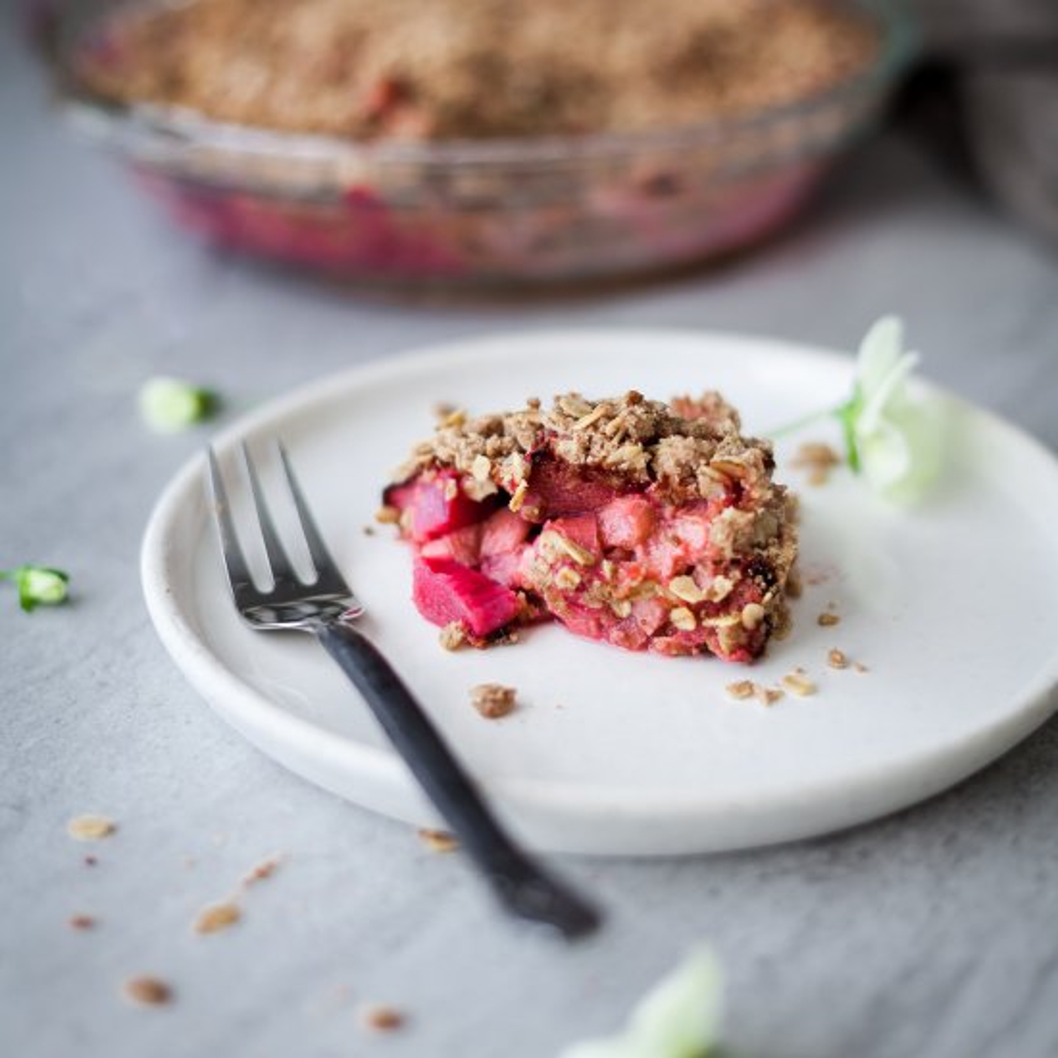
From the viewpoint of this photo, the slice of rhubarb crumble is 0.455m away.
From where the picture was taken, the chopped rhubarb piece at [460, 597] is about 0.454m away.
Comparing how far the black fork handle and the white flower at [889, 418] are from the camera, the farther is the white flower.
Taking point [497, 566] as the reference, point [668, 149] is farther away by 0.147m.
